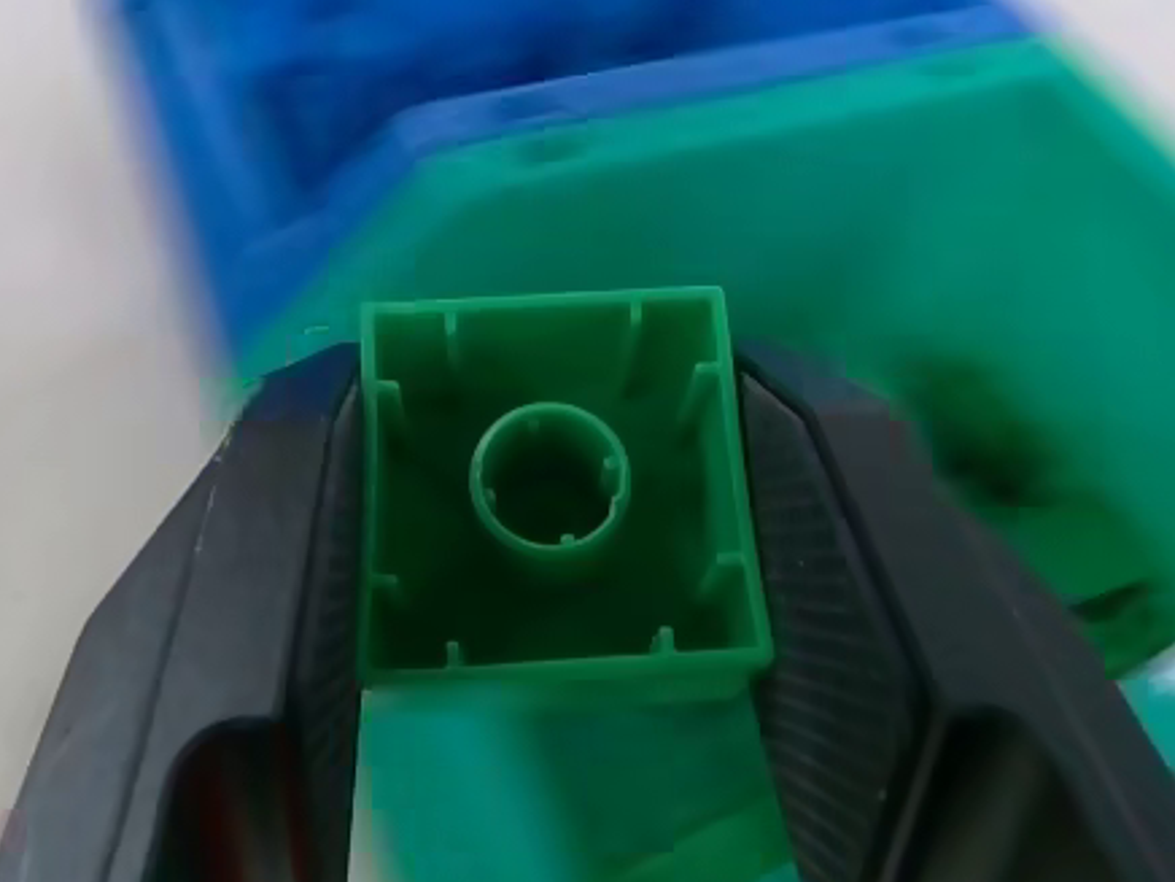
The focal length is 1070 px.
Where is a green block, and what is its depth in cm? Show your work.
Pixel: (559, 548)
Opposite edges: (552, 296), (566, 698)
Apparent size = sqrt((566 - 552)^2 + (698 - 296)^2) = 402 px
True size: about 3.2 cm
Depth = focal length * true size / apparent size = 1070 * 3.2 / 402 = 8.5 cm
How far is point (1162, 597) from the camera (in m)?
0.202
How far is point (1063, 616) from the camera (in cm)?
6.1
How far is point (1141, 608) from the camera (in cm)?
20.4
